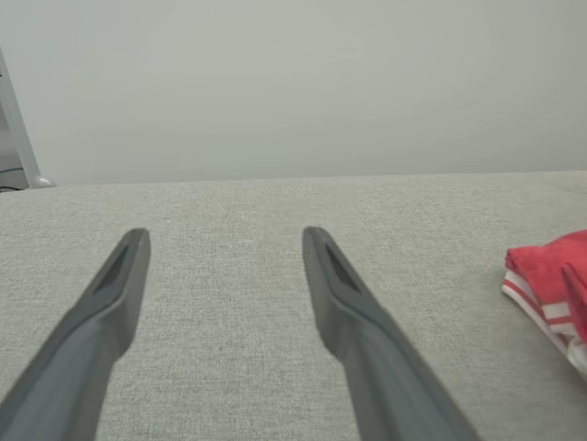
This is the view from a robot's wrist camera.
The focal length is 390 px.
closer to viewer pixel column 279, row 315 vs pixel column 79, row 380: Pixel column 79, row 380.
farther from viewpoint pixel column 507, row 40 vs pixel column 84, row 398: Pixel column 507, row 40.
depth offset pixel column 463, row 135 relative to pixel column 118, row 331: 574 millimetres.
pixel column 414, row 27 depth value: 547 millimetres.
